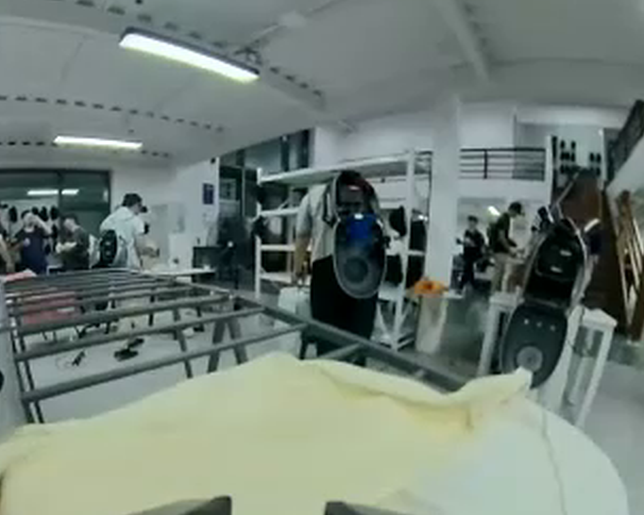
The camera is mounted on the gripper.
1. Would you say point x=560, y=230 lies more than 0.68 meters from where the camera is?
Yes.
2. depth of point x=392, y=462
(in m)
0.25 meters.
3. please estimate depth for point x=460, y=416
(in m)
0.30 meters.
